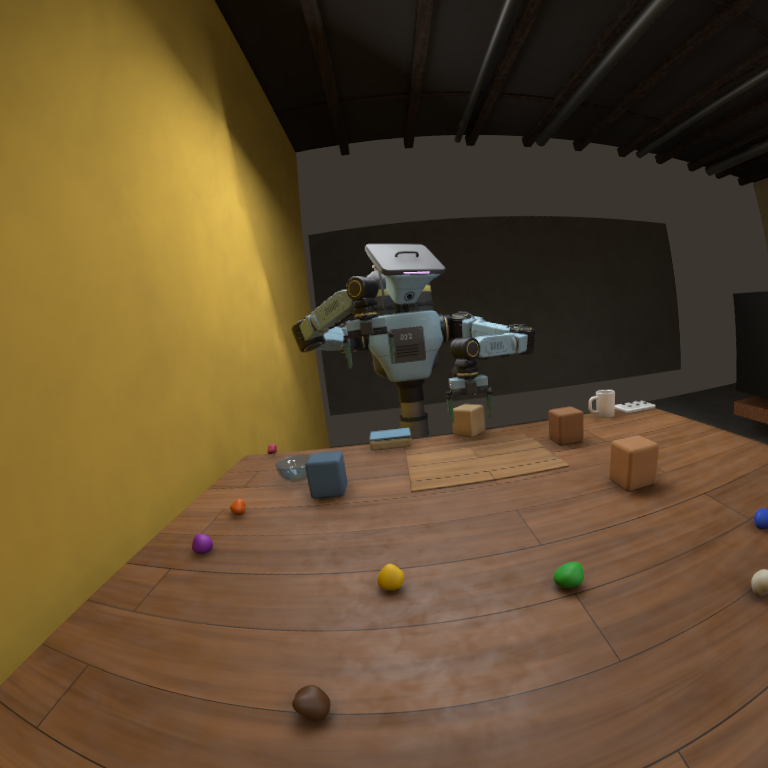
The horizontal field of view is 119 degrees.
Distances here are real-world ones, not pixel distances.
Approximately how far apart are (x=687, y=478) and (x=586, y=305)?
6.12 meters

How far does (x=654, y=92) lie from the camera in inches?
68.31

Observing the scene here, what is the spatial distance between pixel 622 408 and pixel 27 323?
164.7cm

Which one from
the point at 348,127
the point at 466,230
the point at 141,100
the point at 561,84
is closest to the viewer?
the point at 141,100

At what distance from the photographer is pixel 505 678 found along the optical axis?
27.6cm

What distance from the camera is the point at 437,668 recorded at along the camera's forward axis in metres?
0.31

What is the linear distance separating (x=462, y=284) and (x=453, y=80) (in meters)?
3.82

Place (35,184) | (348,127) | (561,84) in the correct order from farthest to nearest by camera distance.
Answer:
(348,127), (561,84), (35,184)

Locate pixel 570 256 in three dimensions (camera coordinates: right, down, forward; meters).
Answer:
(3.249, -2.221, 5.606)

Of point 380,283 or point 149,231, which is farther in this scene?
point 380,283

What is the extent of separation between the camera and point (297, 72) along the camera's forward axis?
1.76 metres

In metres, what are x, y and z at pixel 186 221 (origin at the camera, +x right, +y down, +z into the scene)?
(-0.671, -0.552, 1.047)

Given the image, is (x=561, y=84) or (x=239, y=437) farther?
(x=561, y=84)

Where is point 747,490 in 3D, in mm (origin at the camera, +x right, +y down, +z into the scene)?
(704, 206, 445)

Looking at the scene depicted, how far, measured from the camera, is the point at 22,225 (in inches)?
15.44

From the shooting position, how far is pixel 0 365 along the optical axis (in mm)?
367

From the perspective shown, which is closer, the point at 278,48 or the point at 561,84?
the point at 278,48

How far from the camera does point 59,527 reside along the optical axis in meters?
0.45

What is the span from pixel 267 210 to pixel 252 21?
1195 millimetres

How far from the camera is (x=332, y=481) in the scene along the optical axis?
797mm

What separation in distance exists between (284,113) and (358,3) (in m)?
1.18

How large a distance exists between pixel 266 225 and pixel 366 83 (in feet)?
4.31

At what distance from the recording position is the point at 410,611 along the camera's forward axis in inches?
16.18
